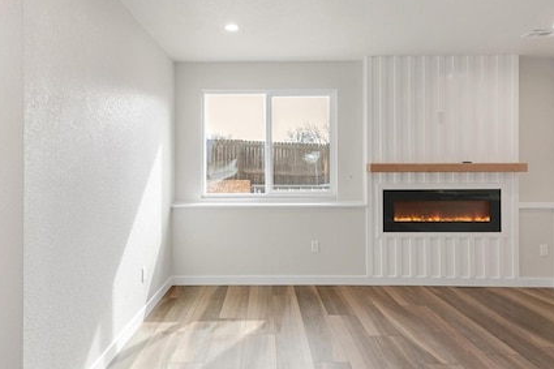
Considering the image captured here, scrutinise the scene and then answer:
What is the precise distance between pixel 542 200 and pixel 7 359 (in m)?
5.15

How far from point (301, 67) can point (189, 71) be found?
133 centimetres

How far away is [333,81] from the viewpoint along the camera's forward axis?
4667 mm

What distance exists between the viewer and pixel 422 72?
445 cm

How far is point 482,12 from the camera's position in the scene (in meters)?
3.13

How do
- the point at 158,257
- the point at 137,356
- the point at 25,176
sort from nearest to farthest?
the point at 25,176
the point at 137,356
the point at 158,257

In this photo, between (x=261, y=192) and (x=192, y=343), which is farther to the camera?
(x=261, y=192)

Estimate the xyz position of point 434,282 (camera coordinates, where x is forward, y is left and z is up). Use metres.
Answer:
(4.51, -1.73, -1.07)

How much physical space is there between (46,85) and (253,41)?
92.9 inches

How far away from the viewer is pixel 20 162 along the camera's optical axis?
1.61m

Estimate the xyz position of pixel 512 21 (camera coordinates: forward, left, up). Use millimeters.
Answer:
(3363, -1974, 1373)

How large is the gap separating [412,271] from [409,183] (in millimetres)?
986

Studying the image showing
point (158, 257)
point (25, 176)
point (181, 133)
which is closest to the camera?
point (25, 176)

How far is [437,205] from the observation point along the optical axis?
4.56 meters

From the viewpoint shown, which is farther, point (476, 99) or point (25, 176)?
point (476, 99)

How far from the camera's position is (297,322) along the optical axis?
3381mm

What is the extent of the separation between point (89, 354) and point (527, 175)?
15.4 ft

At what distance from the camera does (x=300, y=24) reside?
10.9 ft

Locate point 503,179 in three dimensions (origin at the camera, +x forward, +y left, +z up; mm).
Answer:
(4522, -2508, 66)

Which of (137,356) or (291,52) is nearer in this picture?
(137,356)

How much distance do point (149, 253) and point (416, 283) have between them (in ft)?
9.50

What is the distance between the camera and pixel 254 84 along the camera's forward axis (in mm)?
4642

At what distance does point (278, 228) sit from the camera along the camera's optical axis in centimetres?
449
